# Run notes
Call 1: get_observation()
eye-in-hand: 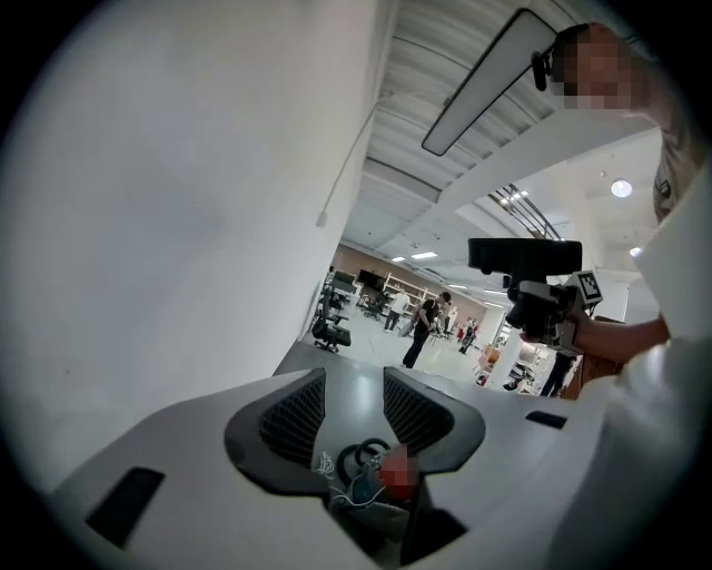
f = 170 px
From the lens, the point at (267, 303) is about 705 mm away.
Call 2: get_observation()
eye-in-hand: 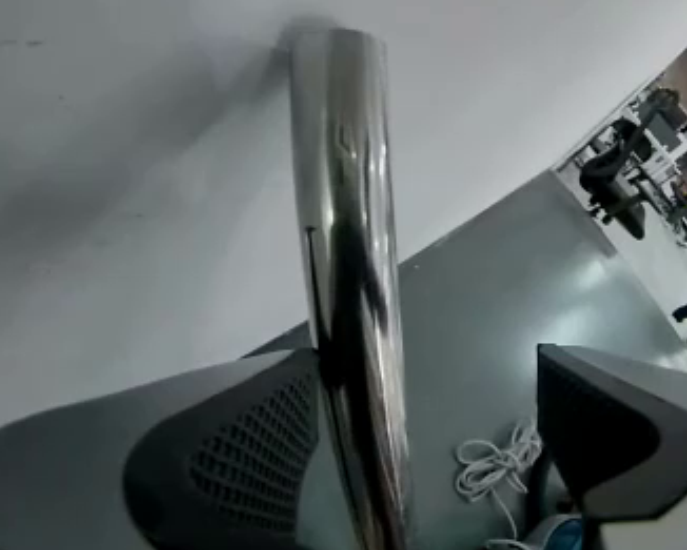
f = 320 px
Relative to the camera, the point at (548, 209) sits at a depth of 1253 mm.
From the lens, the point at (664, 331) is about 1245 mm away.
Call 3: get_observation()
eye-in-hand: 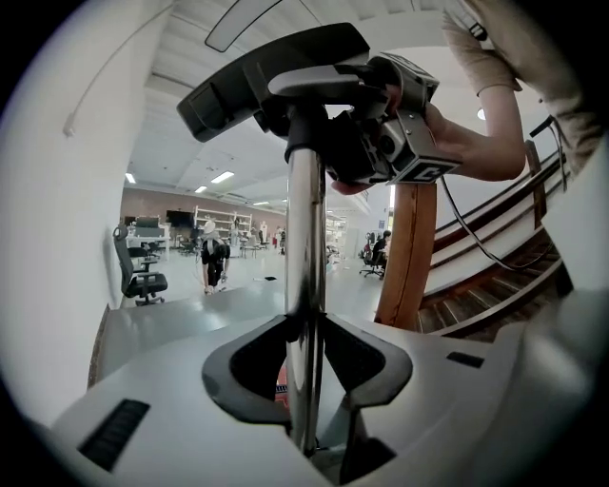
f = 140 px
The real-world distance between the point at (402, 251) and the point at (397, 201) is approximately 186 mm.
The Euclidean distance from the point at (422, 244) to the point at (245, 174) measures 4535 mm.
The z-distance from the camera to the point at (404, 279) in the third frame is 448 mm.
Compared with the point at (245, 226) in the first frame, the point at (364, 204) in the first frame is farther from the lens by 3014 mm.
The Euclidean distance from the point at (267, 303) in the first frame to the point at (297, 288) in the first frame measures 492 mm.
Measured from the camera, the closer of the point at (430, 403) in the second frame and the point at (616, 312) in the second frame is the point at (430, 403) in the second frame.
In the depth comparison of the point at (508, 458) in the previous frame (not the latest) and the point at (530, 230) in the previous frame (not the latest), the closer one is the point at (508, 458) in the previous frame (not the latest).
